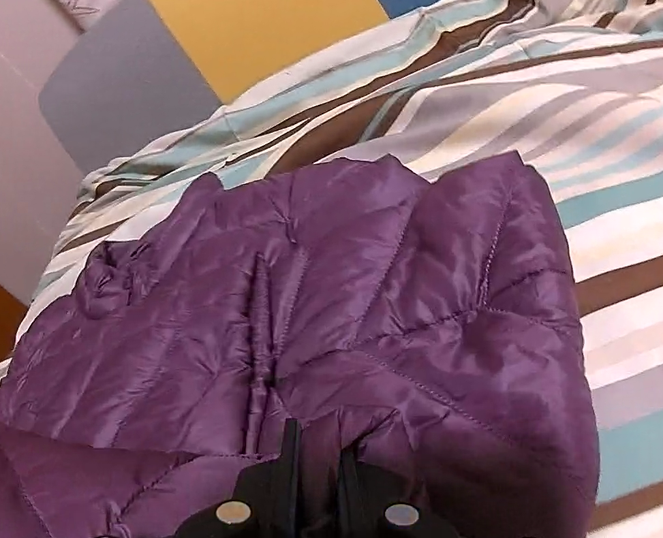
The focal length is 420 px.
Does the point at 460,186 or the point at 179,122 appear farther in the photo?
the point at 179,122

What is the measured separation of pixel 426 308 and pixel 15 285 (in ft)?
6.04

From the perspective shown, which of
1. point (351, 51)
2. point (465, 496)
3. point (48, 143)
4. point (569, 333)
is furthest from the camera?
point (48, 143)

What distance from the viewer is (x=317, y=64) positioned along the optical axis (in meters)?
0.74

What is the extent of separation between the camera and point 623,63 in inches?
9.19

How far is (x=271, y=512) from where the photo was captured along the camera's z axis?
7.2 centimetres

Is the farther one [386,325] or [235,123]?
[235,123]

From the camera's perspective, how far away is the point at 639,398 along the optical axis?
0.11 metres

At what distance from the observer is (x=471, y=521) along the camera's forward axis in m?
0.09

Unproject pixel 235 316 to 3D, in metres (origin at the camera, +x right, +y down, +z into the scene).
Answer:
(-0.043, 0.021, 0.185)

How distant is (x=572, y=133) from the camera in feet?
0.68

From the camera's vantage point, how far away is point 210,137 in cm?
75.3

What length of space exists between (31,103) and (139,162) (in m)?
0.64

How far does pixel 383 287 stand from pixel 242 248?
8.4 centimetres

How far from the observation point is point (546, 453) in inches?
3.74

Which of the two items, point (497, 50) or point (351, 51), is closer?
point (497, 50)

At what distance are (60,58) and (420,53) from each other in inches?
38.64

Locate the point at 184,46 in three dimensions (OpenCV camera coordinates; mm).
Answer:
(-288, -466, 735)

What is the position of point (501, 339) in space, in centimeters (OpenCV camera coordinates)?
(5.4, 2.1, 12.4)

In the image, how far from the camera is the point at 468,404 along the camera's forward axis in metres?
0.12

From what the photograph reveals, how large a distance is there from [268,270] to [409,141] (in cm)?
14.7

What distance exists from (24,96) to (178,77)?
2.197 feet

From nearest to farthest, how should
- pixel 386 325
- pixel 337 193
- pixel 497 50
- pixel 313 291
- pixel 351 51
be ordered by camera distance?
pixel 386 325, pixel 313 291, pixel 337 193, pixel 497 50, pixel 351 51
